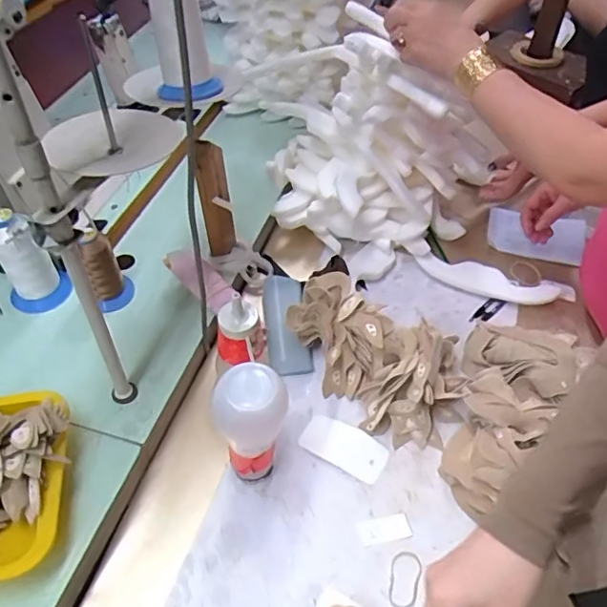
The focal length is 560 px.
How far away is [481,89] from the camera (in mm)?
604

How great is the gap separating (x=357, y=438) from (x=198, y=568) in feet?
0.73

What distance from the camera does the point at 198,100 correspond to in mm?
576

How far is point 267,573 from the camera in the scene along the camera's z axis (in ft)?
1.83

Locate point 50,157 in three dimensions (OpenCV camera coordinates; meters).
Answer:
(-0.217, -0.125, 0.476)

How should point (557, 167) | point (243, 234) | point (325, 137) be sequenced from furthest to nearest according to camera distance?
point (243, 234) → point (325, 137) → point (557, 167)

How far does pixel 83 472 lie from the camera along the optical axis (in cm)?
59.9

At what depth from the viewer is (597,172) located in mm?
522

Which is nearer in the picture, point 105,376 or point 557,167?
point 557,167

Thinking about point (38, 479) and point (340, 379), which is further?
point (340, 379)

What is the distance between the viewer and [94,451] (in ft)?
2.01

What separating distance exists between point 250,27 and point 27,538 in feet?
2.74

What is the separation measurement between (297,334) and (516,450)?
0.944ft

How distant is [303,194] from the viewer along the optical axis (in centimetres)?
83.0

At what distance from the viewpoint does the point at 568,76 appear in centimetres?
113.8

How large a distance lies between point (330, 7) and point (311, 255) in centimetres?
40.0

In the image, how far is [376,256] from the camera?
0.83 meters

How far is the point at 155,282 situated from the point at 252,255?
14.2 cm

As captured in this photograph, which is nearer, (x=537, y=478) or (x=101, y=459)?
(x=537, y=478)

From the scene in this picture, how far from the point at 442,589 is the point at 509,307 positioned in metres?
0.48

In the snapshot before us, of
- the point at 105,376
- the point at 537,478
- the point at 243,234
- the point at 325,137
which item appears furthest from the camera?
the point at 243,234

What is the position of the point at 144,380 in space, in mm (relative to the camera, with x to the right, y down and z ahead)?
(-193, 93, 675)

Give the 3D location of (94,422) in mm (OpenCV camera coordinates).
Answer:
(-240, 136, 637)
